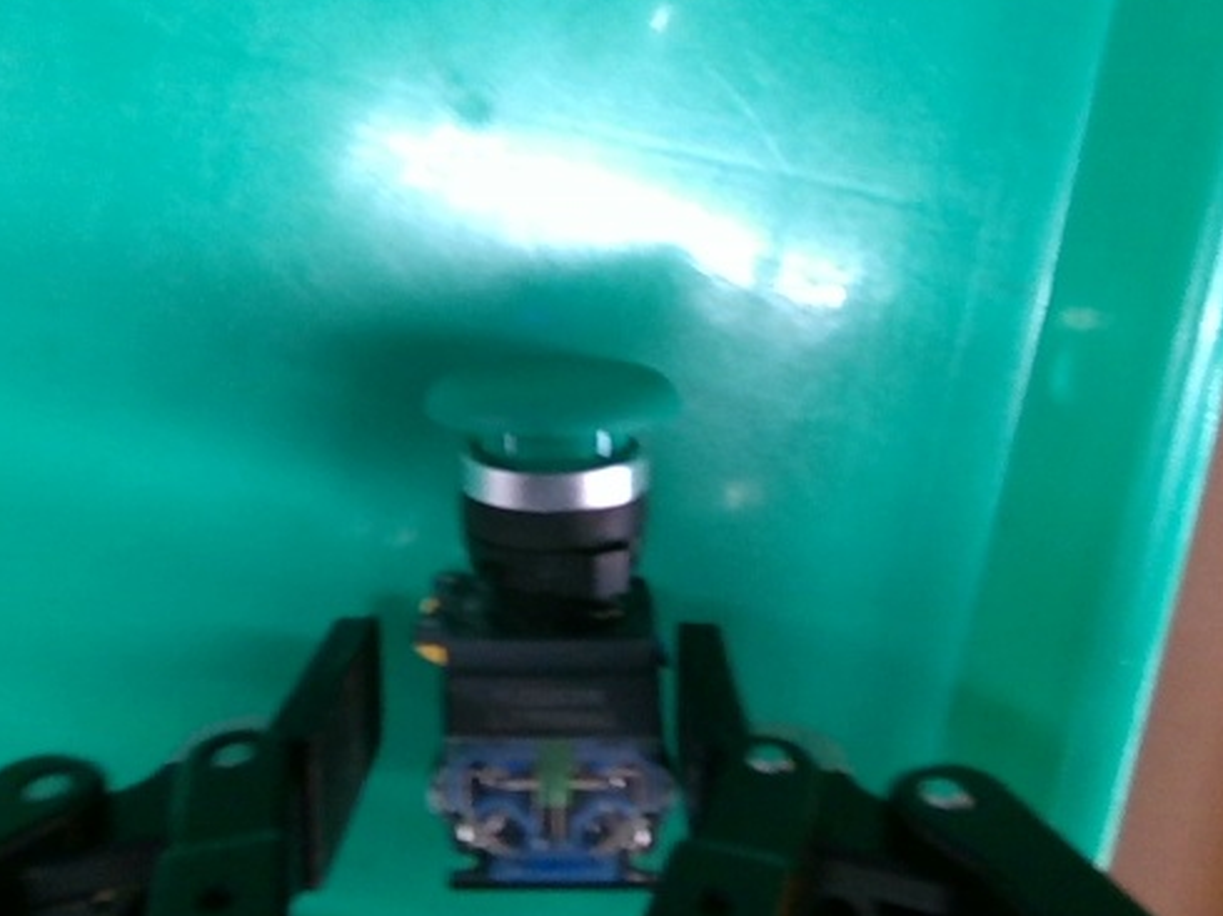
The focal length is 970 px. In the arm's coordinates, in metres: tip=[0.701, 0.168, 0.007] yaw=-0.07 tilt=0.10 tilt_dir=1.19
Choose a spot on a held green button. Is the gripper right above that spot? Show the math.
Held green button: at (552, 545)
Going straight down, the gripper lands at: (531, 677)
Gap right in the picture: about 0.004 m
Gap up in the picture: about 0.027 m
Picture right, in the arm's axes = (cos(yaw), sin(yaw)) = (cos(-0.07), sin(-0.07)) = (0.998, -0.070)
Picture up, in the arm's axes = (-sin(yaw), cos(yaw)) = (0.070, 0.998)
Move = gap right * picture right + gap up * picture up = 0.004 * (0.998, -0.070) + 0.027 * (0.070, 0.998) = (0.006, 0.027) m
Target = tip + move = (0.701, 0.168) + (0.006, 0.027) = (0.707, 0.195) m
Distance to move = sqrt(0.006^2 + 0.027^2) = 0.028 m
Lined up (within 0.02 m)? 0.028 >= 0.02, so no
